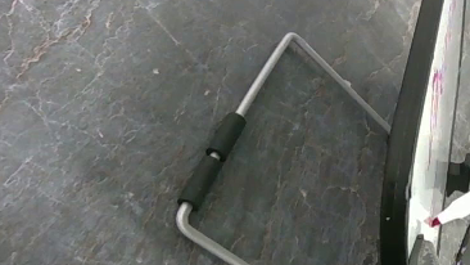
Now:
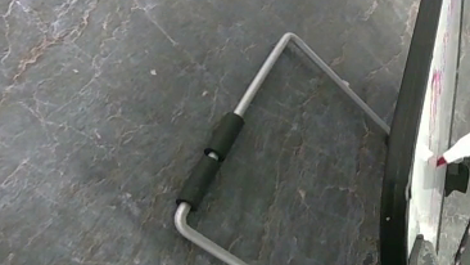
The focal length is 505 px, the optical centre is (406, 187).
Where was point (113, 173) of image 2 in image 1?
[116, 172]
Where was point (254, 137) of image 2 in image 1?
[256, 136]
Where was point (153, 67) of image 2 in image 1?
[155, 66]
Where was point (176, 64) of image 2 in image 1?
[178, 64]
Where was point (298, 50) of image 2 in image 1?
[300, 50]
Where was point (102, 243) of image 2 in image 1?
[104, 243]
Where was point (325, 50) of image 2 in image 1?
[327, 50]
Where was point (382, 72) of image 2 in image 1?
[383, 72]
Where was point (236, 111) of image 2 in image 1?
[238, 110]
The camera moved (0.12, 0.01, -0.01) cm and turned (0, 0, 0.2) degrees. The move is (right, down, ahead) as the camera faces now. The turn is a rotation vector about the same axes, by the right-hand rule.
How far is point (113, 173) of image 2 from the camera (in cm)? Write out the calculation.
In image 1: (116, 172)
Lens distortion: small
Corrected for the turn = (116, 172) rotated by (0, 0, -0.2) degrees = (116, 173)
Shift in x = 116 - 113 = 3 px, too small to triangulate
Depth by eye ~ 20.8 cm
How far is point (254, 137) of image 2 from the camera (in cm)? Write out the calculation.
In image 1: (256, 136)
Lens distortion: small
Corrected for the turn = (256, 136) rotated by (0, 0, -0.2) degrees = (256, 137)
Shift in x = 256 - 254 = 2 px, too small to triangulate
Depth by eye ~ 27.1 cm
